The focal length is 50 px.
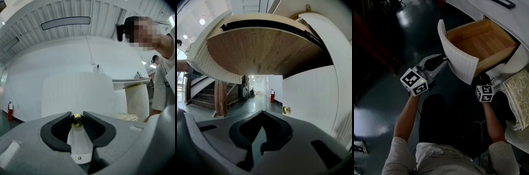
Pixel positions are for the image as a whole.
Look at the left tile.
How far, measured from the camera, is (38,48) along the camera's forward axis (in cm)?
103.7

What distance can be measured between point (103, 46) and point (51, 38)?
1.744 meters

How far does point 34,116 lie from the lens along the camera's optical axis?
2.152 ft

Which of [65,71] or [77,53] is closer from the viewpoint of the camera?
[65,71]

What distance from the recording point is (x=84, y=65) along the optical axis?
1.029 metres

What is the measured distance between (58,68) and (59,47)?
28.14 inches

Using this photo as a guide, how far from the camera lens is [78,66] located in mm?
1008

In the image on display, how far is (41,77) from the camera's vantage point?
0.854 m

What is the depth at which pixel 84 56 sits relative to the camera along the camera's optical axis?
3.593ft

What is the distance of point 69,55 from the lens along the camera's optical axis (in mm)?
1056

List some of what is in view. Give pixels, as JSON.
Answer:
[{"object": "small brass knob", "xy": [77, 119]}, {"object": "red fire extinguisher", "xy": [10, 110]}]

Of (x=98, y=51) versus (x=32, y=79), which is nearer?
(x=32, y=79)

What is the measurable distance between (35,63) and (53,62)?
595 millimetres

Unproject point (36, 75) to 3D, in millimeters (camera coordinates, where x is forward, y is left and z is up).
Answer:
(845, 1121, 270)

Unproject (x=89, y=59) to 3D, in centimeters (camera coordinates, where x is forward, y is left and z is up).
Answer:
(108.6, -5.5, 61.1)

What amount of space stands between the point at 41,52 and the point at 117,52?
2.144 m

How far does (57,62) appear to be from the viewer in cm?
97.8

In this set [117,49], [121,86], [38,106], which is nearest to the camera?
[121,86]
